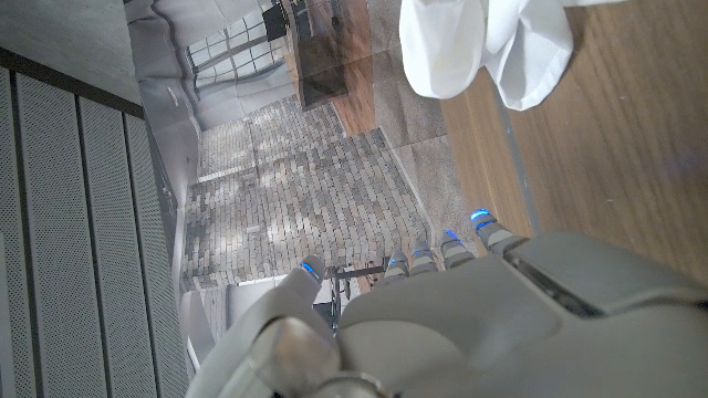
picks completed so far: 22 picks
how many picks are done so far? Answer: 22 picks are done so far.
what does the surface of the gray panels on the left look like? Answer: They're covered in a fine pattern of small dots, like perforations.
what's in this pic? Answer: A gray robot hand with blue-lit fingertips next to a wood-grain surface with something white on it, with a brick-patterned area behind.
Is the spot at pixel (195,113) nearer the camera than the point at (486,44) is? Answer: no
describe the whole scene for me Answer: The view is tilted, with a gray robotic hand reaching in from the bottom and blue lights on its fingertips. A brown wood-grain surface with a white, soft-looking item is on the right, and gray dotted panels run down the left. Behind the hand there's a brick-patterned area and a window with a grid of panes near the top.
